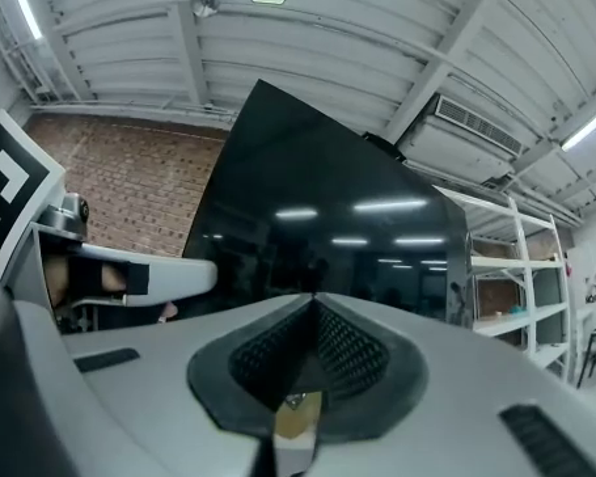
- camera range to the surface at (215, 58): 4 ft
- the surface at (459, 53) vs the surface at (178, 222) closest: The surface at (459, 53)
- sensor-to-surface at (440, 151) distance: 5 ft
